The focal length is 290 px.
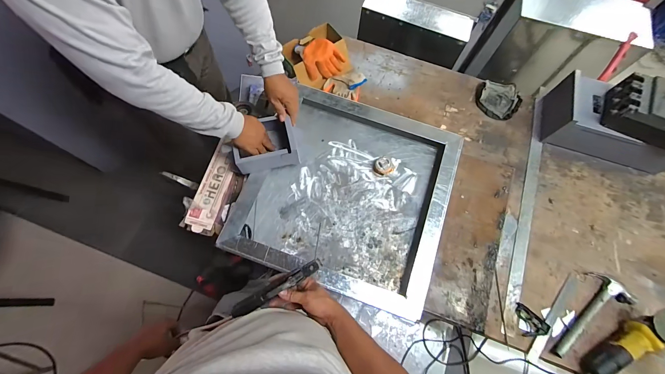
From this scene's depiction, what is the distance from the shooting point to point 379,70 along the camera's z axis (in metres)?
1.146

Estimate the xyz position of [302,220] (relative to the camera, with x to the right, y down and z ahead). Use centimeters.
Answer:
(-9.7, 10.7, 91.4)

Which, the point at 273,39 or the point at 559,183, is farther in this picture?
the point at 559,183

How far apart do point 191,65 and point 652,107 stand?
55.18 inches

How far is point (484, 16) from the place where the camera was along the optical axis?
2183mm

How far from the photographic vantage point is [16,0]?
16.61 inches

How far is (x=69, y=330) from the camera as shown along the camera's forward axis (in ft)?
5.933

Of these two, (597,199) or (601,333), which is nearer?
(601,333)

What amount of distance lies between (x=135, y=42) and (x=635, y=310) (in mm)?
1468

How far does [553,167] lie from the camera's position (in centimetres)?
100.0

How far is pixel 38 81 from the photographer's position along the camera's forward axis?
65.47 inches

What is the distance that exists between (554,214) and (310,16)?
231.3cm

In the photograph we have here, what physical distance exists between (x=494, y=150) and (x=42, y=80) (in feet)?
7.922

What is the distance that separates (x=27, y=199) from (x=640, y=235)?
2922 mm

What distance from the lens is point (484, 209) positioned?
36.17 inches

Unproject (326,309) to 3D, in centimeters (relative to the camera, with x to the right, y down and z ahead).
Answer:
(-1.2, 24.6, 57.4)

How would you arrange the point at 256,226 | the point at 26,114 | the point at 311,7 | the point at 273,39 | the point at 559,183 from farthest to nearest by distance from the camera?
the point at 311,7 > the point at 26,114 > the point at 559,183 > the point at 256,226 > the point at 273,39

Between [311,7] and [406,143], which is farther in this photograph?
[311,7]

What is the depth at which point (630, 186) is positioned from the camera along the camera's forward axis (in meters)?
1.049

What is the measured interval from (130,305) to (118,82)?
2162mm

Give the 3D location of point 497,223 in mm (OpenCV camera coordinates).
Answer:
(521, 117, 904)

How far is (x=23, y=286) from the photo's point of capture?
1.608 m

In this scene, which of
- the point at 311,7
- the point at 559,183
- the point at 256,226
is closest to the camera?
the point at 256,226
